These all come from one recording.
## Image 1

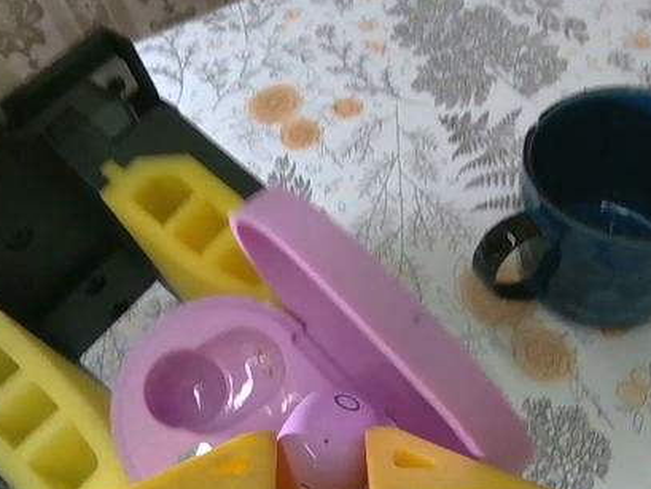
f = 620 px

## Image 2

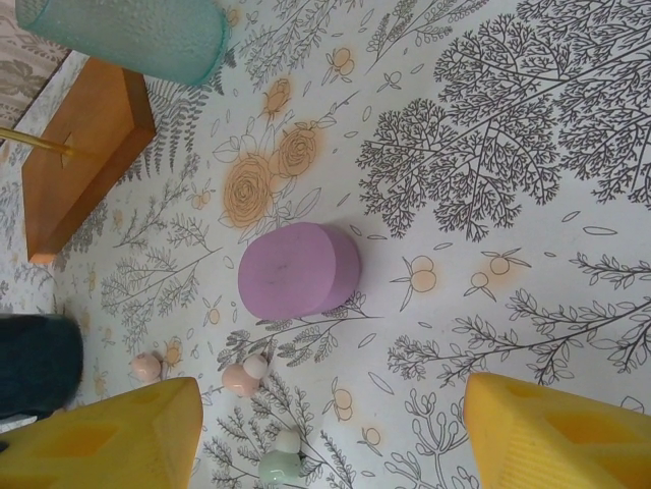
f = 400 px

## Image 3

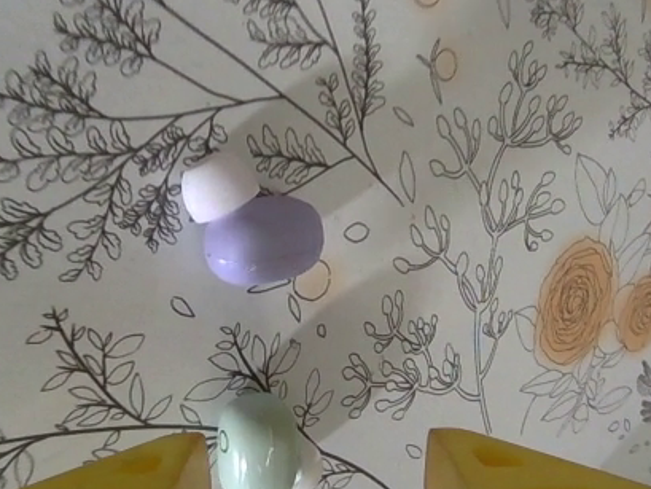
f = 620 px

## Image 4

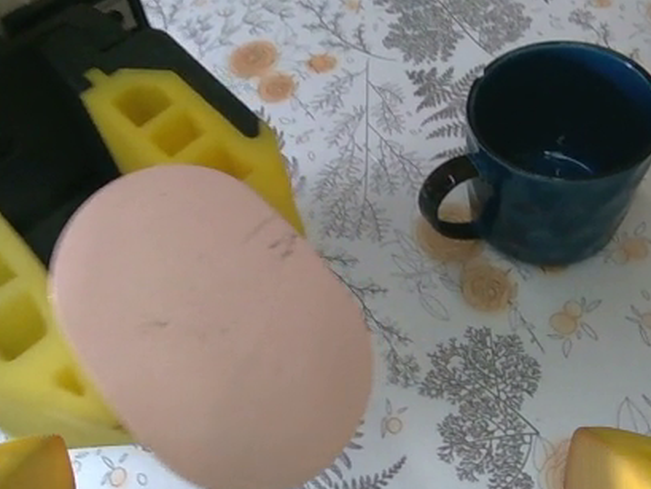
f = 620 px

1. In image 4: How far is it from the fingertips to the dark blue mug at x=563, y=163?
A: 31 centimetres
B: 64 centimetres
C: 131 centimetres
A
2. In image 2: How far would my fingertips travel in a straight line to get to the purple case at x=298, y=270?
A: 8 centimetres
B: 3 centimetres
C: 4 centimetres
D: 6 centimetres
A
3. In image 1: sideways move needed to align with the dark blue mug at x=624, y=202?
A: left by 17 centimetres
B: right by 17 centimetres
B
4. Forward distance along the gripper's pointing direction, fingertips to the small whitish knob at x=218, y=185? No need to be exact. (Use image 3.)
2 centimetres
